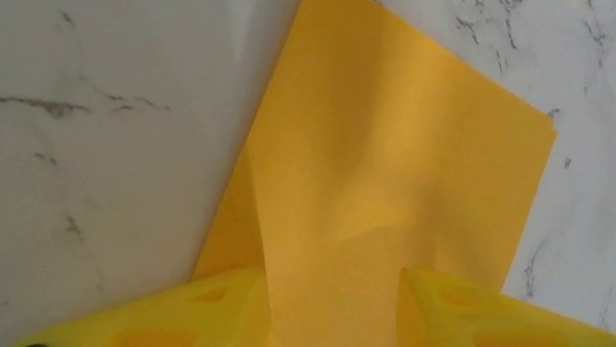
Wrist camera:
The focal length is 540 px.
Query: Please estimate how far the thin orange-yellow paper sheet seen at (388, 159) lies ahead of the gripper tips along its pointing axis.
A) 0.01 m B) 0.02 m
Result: B)
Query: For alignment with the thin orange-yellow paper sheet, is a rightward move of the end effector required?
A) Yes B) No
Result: A)
